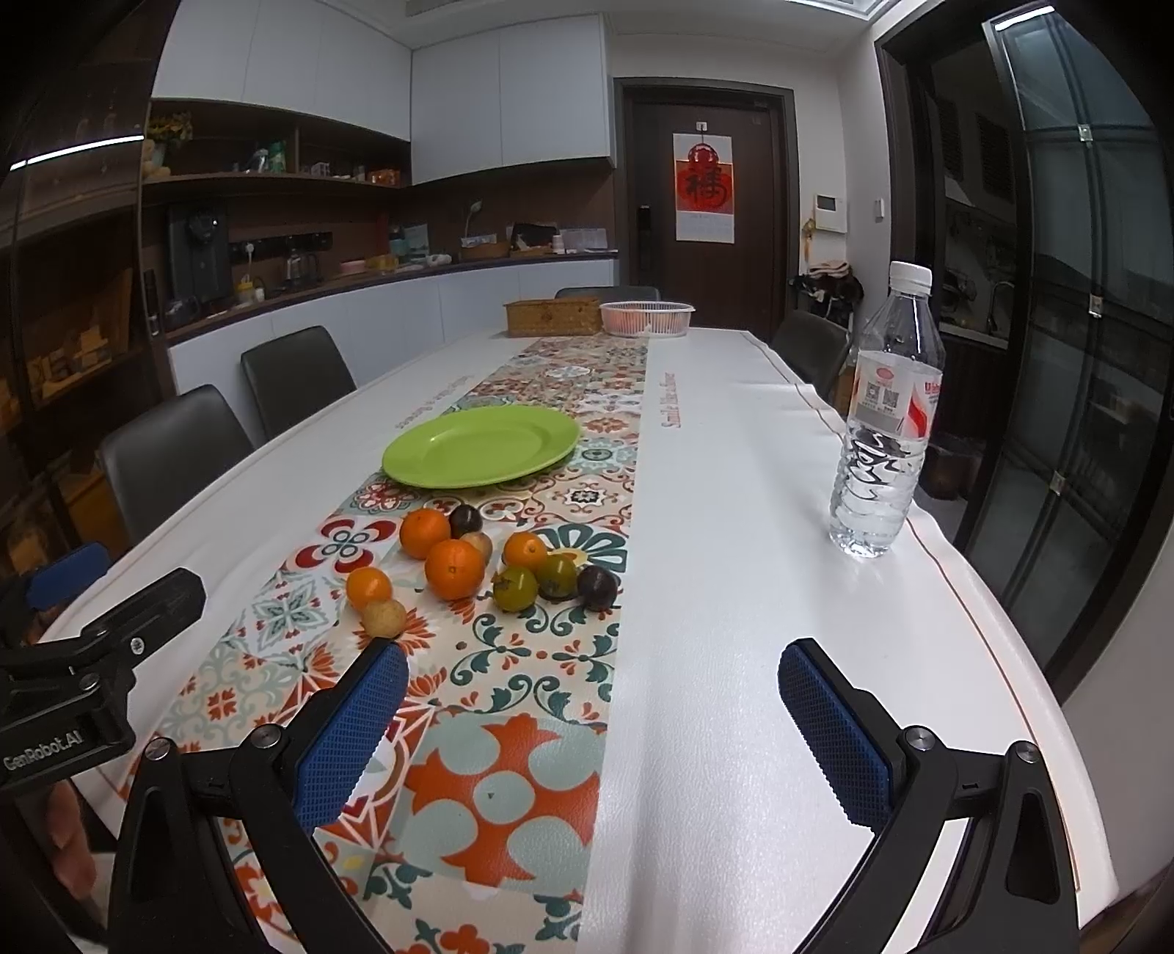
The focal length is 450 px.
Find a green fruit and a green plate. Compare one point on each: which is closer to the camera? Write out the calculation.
Green fruit: pixel (515, 588), depth ≈ 27.3 cm
Green plate: pixel (503, 442), depth ≈ 51.6 cm
Compare the depths: 27.3 < 51.6
Answer: green fruit
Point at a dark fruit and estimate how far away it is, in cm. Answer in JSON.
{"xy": [596, 584], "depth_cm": 27.7}
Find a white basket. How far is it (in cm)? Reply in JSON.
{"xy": [625, 319], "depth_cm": 112.9}
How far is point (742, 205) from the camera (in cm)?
204.8
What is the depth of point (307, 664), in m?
0.235
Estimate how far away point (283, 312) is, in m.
1.059
